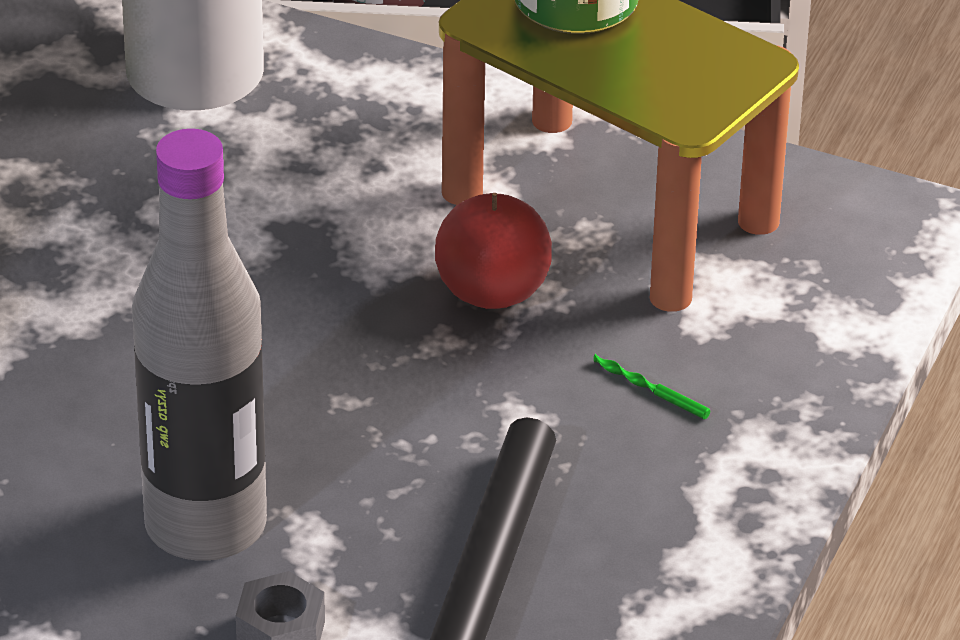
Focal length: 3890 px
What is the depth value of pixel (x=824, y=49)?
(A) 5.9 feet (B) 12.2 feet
B
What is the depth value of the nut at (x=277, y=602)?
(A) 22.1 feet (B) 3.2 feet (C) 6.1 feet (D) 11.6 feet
C
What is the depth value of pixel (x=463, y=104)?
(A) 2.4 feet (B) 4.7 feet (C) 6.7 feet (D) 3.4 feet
C
